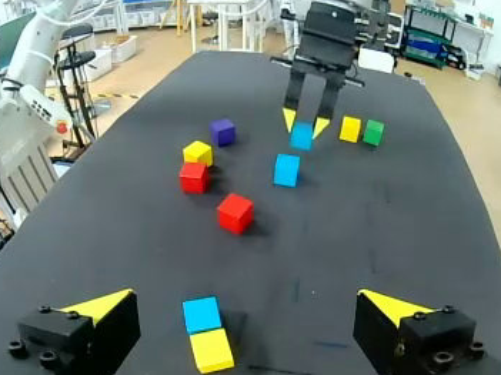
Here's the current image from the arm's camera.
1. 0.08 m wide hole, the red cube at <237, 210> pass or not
Yes.
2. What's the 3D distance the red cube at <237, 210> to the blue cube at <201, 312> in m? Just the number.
0.127
